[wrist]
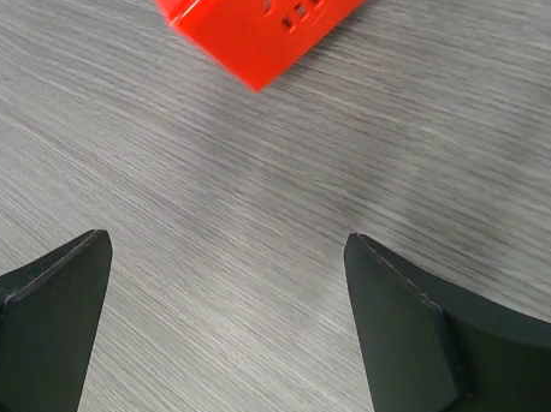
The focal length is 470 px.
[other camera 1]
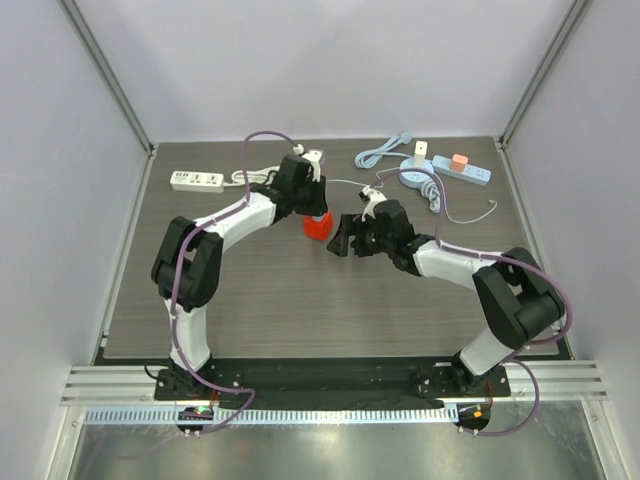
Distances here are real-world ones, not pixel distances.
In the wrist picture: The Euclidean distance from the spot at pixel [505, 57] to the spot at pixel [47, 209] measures 260 millimetres.
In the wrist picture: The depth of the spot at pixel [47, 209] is 287 millimetres.
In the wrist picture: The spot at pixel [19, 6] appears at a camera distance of 294 millimetres.
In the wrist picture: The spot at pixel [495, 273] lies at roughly 179 millimetres from the camera.
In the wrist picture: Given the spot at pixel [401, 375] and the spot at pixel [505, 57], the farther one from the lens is the spot at pixel [505, 57].
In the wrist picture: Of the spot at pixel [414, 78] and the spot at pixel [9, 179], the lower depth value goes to the spot at pixel [414, 78].
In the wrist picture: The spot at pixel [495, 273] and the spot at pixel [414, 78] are 79 millimetres apart.
